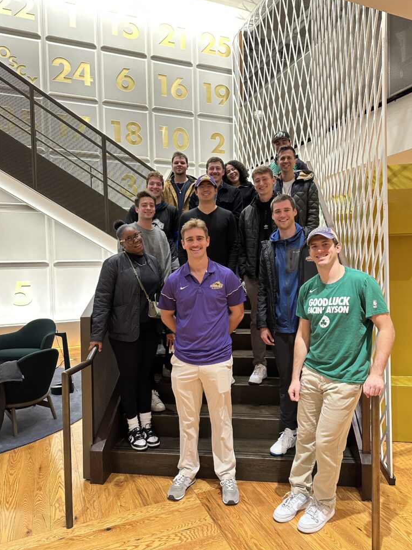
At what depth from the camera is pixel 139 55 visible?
6.25m

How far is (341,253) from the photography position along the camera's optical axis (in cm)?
280

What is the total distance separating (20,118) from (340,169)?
3.51 metres

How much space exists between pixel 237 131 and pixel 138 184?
2.54m

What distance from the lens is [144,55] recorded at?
6.28 m

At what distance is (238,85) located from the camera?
656cm

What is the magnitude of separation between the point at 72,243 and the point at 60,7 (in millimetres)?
3508

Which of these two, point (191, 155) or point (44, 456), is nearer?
point (44, 456)

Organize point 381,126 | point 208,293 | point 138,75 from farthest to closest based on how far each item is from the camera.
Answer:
1. point 138,75
2. point 381,126
3. point 208,293

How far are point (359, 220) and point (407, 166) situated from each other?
59cm

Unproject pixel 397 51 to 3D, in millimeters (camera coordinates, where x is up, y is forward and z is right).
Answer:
(1828, 3156, 1565)

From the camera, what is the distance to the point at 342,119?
287 centimetres

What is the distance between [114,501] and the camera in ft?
6.68

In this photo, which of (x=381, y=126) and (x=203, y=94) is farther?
(x=203, y=94)

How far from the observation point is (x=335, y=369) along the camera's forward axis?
1.71m

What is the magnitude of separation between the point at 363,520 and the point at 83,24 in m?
6.94

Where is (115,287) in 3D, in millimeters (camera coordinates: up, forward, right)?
(-71, 2228, -521)

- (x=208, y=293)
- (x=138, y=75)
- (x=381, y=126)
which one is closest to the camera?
(x=208, y=293)

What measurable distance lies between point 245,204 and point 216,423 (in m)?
1.82

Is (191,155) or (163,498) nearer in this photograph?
(163,498)

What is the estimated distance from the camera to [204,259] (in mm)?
1982

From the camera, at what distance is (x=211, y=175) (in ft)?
9.68

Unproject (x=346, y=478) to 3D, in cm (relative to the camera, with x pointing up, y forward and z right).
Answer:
(-112, 212, 77)
